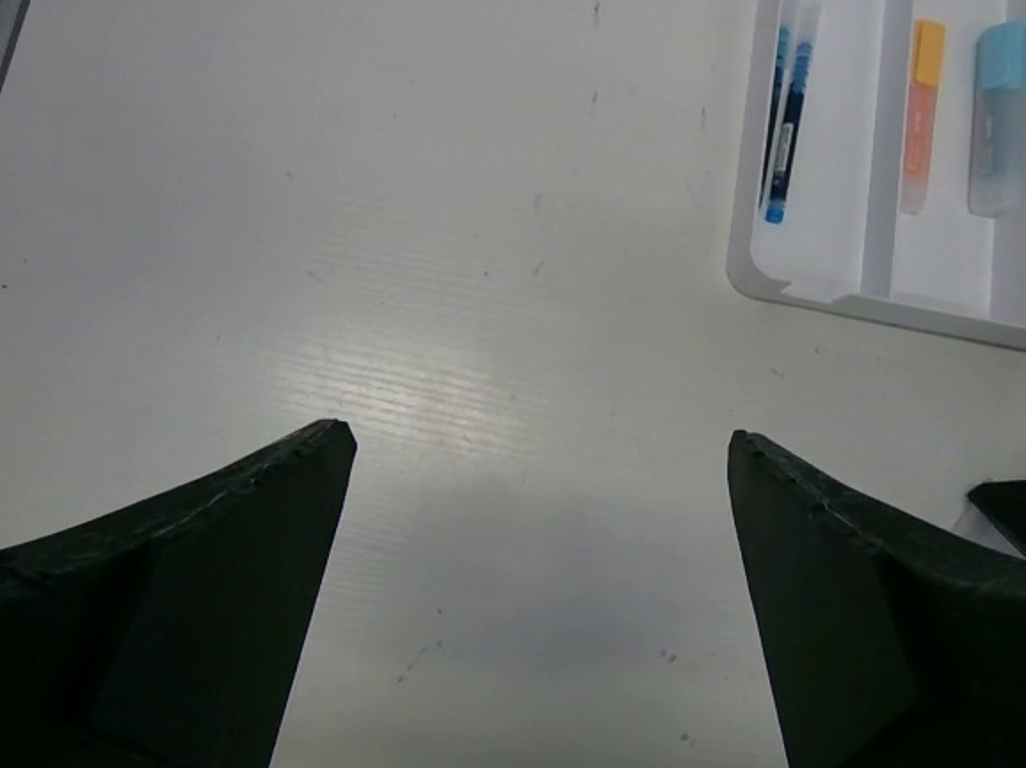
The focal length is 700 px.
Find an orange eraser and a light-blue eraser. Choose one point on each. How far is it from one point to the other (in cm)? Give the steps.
Orange eraser: at (923, 109), depth ~ 40.4 cm
Light-blue eraser: at (1001, 109), depth ~ 40.8 cm
Difference in the image plane ~ 4.9 cm
Depth difference = 40.8 - 40.4 = 0.4 cm
Total distance = sqrt(difference in the image plane**2 + depth difference**2) = sqrt(4.9**2 + 0.4**2) = 4.9 cm
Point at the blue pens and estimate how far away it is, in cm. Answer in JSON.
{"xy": [792, 104], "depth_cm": 40.3}
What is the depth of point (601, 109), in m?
0.395
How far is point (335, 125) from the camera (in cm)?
37.5
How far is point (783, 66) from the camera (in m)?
0.407
